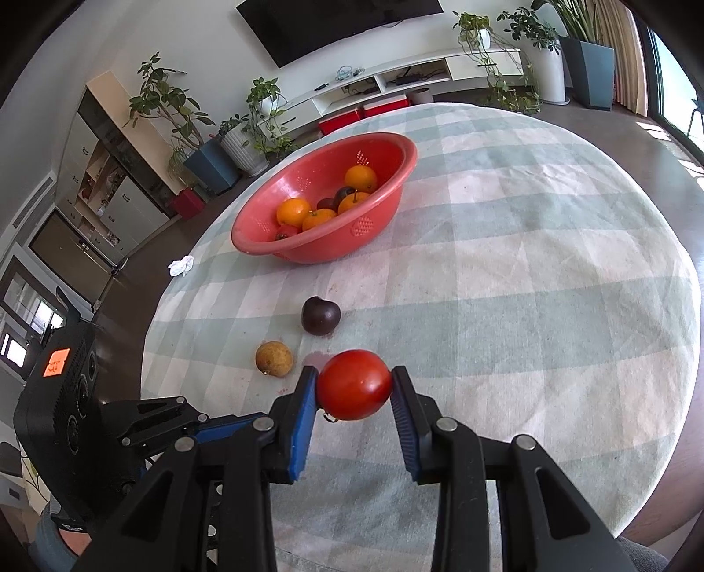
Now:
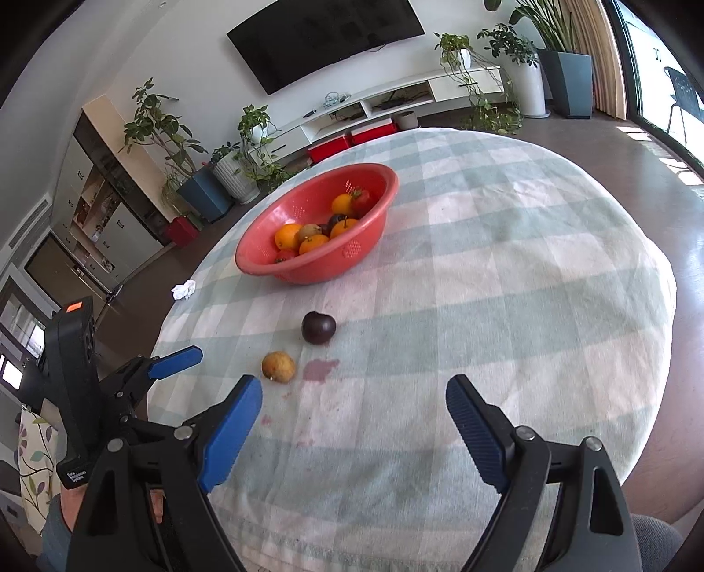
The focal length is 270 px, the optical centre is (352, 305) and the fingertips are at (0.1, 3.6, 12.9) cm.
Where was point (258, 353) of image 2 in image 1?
[253, 339]
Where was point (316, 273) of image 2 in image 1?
[321, 253]
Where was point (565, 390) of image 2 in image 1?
[594, 409]
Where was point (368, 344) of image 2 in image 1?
[376, 338]
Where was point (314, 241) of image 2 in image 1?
[320, 216]
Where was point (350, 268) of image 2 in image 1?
[359, 248]
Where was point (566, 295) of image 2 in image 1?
[602, 299]
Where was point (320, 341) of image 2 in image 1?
[322, 332]
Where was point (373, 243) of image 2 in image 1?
[387, 221]
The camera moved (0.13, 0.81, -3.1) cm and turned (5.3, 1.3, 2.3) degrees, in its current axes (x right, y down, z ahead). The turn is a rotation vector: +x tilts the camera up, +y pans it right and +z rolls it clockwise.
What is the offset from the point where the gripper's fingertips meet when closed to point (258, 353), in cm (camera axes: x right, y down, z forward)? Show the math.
Same point in image 1: (253, 339)
Lens distortion: small
With the camera's turn undone = (253, 339) rotated by (-5.3, -1.3, -2.3) degrees = (246, 369)
Parallax in y = 369 - 353 = 16 px
Pixels from centre = 369 - 305 = 64 px
Depth = (focal length × move down - pixels from centre × move ahead) / parallax = (270 × 0.81 - 64 × (-3.1)) / 16 = (218.7 - (-198.4)) / 16 = 417.1 / 16 = 26.1 cm
Right of the camera ≈ -9.7 cm
Down from the camera ≈ 4.9 cm
From the fingertips = (right, down, depth) - fingertips = (-9.7, 4.9, 26.1) - (0.1, 3.6, 12.9) = (-9.8, 1.3, 13.2) cm
Between the fingers? no
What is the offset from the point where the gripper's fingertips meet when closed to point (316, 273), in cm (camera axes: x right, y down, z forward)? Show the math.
Same point in image 1: (321, 253)
Lens distortion: small
With the camera's turn undone = (321, 253) rotated by (-5.3, -1.3, -2.3) degrees = (314, 280)
Parallax in y = 280 - 273 = 7 px, too small to triangulate
Depth by eye ≈ 24.8 cm
Right of the camera = (x - centre x) × depth / focal length = (316 - 352) × 24.8 / 270 = -3.3 cm
Down from the camera = (y - centre y) × depth / focal length = (273 - 305) × 24.8 / 270 = -2.9 cm
From the fingertips = (right, down, depth) - fingertips = (-3.3, -2.9, 24.8) - (0.1, 3.6, 12.9) = (-3.4, -6.5, 11.9) cm
Between the fingers? no
